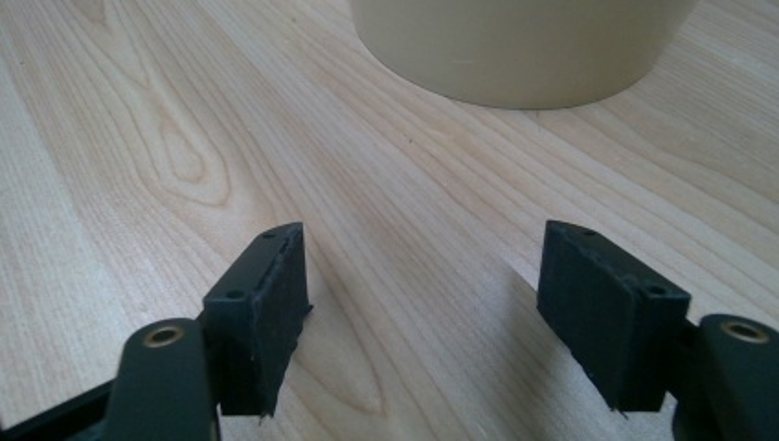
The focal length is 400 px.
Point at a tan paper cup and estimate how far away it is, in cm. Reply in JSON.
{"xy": [515, 54], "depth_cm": 12.6}
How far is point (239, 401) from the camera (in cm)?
6.4
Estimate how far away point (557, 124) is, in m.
0.139
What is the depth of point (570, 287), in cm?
7.9
